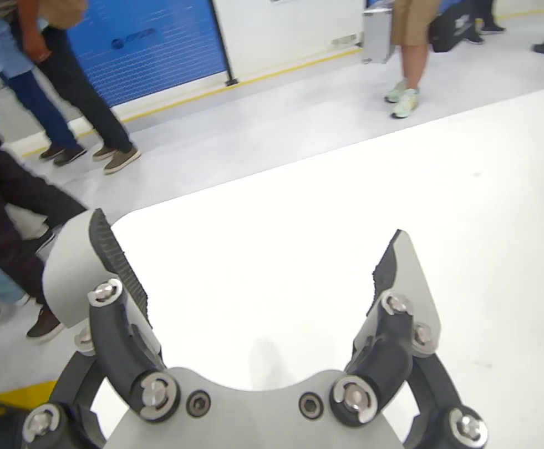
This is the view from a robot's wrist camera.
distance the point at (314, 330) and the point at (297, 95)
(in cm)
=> 220.8cm
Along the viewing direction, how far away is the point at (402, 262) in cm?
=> 10.3cm
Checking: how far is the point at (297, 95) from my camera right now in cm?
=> 214.3cm
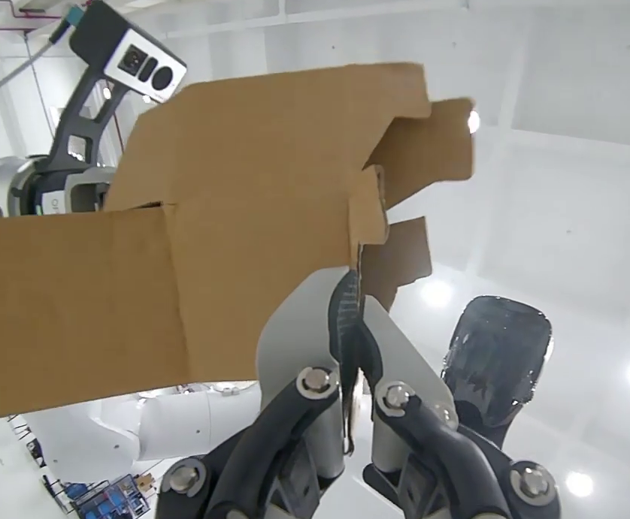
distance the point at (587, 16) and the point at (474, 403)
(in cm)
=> 372.1cm
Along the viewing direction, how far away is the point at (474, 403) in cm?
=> 52.2cm
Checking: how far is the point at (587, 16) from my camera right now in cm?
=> 277.8cm
